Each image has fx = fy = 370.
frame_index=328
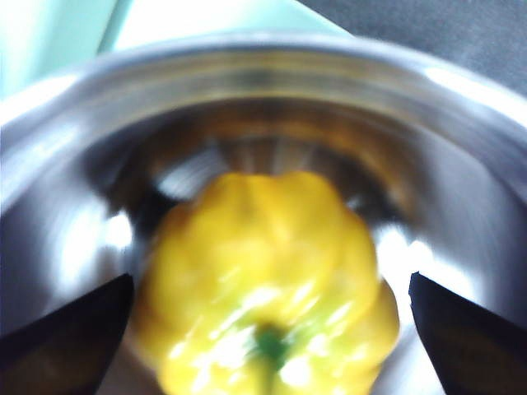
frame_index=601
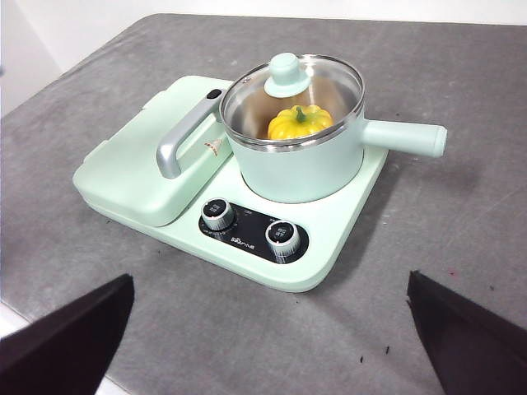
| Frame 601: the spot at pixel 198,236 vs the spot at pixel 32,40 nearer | spot at pixel 198,236 |
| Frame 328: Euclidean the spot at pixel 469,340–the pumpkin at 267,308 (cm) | 4.9 |
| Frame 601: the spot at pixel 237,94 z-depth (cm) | 43.3 |
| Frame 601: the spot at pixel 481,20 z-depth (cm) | 68.9 |
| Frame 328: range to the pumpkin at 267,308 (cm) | 9.4 |
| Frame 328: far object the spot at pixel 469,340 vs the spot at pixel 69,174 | spot at pixel 69,174 |
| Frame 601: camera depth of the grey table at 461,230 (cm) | 41.9 |
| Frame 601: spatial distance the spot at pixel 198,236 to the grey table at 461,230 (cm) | 29.6 |
